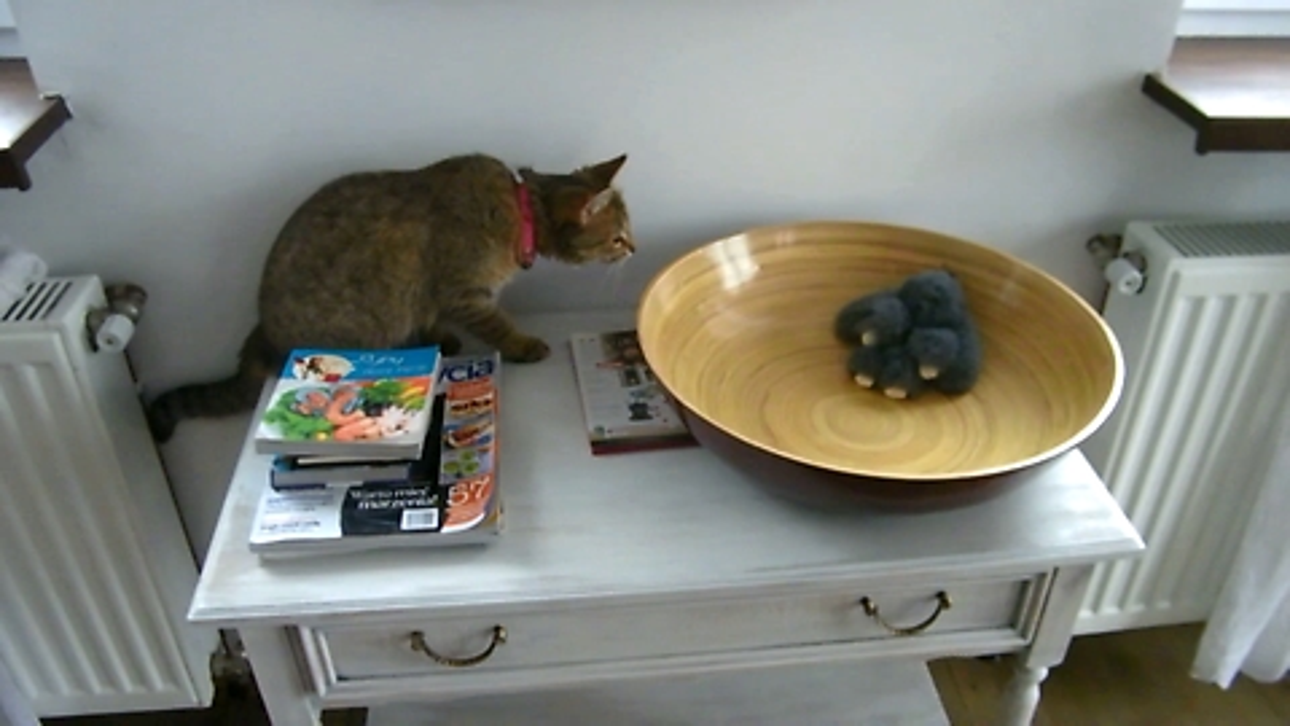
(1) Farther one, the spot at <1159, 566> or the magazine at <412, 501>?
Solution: The spot at <1159, 566>
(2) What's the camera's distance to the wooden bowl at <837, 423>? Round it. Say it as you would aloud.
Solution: One hundred thirty-five centimetres
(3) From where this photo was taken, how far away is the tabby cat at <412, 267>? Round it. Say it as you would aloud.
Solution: One hundred forty centimetres
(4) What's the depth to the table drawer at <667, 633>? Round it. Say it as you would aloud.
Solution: One hundred twenty-nine centimetres
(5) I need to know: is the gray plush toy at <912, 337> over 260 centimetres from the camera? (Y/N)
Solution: N
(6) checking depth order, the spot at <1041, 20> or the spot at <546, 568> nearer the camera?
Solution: The spot at <546, 568>
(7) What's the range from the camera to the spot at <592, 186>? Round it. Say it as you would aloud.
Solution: One hundred thirty-seven centimetres
